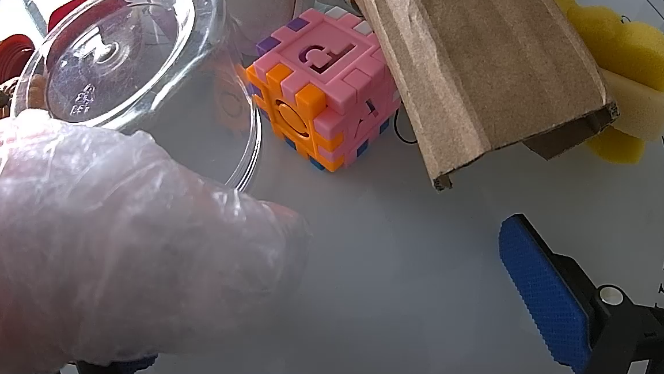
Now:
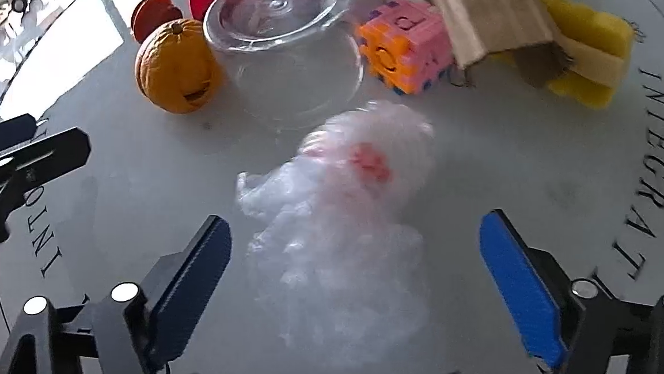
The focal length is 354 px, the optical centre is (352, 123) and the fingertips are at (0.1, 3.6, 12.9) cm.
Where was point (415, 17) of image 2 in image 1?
[336, 44]
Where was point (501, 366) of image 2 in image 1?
out of view
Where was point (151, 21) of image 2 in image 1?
[4, 72]
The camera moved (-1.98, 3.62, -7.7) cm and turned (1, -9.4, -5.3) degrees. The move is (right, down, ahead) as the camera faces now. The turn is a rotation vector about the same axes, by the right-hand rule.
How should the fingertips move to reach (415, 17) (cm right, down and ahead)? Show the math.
Match in image 1: (336, 44)
Lens distortion: too large to triangulate
Estimated depth ≈ 19.1 cm
Right of the camera ≈ 3.6 cm
Down from the camera ≈ -6.0 cm
From the fingertips = (right, down, depth) − fingertips = (3.6, -6.0, 19.1) − (0.1, 3.6, 12.9) = (3.5, -9.6, 6.2) cm
Between the fingers? no
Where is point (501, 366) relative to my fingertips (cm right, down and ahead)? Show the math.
Match in image 1: out of view, so can't triangulate
Estimated depth ≈ 11.4 cm
Right of the camera ≈ 6.3 cm
Down from the camera ≈ 10.3 cm
From the fingertips = (right, down, depth) − fingertips = (6.3, 10.3, 11.4) − (0.1, 3.6, 12.9) = (6.2, 6.7, -1.5) cm
Between the fingers? no
